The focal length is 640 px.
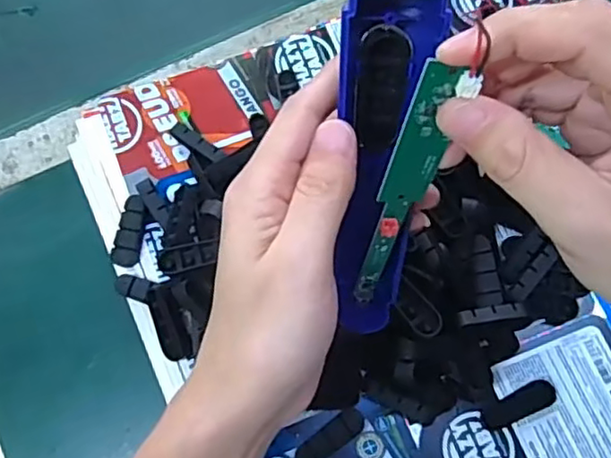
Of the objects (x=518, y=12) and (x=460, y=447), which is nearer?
(x=518, y=12)

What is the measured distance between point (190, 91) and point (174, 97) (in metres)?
0.012

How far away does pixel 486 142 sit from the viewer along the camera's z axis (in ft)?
0.706

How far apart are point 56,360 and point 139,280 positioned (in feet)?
0.246

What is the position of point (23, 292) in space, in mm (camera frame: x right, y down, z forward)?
(-191, 43, 434)

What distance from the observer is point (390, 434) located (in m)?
0.398

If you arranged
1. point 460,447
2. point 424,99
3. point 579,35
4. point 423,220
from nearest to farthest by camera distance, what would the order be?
point 579,35
point 424,99
point 423,220
point 460,447

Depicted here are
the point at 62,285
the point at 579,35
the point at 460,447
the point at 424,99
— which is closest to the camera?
the point at 579,35

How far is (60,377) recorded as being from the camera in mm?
417

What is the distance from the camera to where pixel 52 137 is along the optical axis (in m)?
0.469

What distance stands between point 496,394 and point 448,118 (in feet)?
0.801

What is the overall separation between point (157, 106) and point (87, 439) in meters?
0.229

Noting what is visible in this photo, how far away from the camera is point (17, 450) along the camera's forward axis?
408 mm

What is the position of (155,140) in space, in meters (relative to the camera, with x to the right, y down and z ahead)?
(-0.105, -0.062, 0.449)

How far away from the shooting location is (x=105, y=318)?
16.84 inches

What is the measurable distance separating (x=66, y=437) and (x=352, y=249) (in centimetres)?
23.5

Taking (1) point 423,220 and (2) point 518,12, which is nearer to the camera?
(2) point 518,12

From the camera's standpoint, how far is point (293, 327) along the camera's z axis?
0.231 metres

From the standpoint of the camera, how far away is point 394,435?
1.303 ft

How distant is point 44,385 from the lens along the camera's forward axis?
416mm

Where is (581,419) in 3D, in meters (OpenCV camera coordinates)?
(0.171, 0.118, 0.396)

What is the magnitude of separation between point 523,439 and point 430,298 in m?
0.115

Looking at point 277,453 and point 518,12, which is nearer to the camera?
point 518,12
